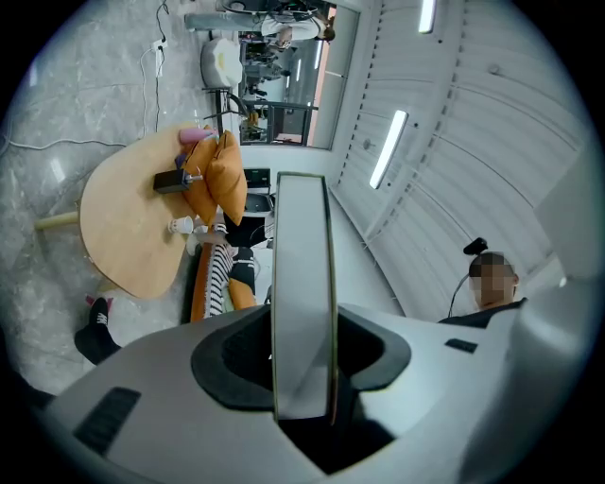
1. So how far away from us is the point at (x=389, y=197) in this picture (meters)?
around 1.921 m
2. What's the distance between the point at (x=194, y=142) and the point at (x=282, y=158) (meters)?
around 2.806 m
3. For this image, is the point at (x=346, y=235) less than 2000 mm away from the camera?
no
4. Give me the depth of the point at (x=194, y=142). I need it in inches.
around 20.6 in
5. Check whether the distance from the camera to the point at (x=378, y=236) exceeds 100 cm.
yes
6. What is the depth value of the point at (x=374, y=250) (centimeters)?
around 231.5 cm
